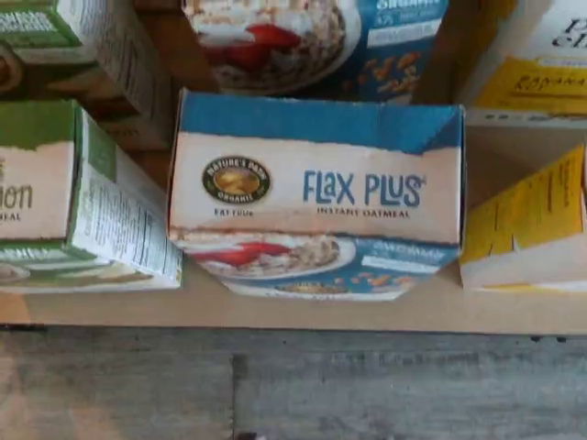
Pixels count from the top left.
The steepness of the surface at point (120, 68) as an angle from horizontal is 90°.
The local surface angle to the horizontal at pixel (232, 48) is 89°.
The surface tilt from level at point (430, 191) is 9°.
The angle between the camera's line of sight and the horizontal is 80°.
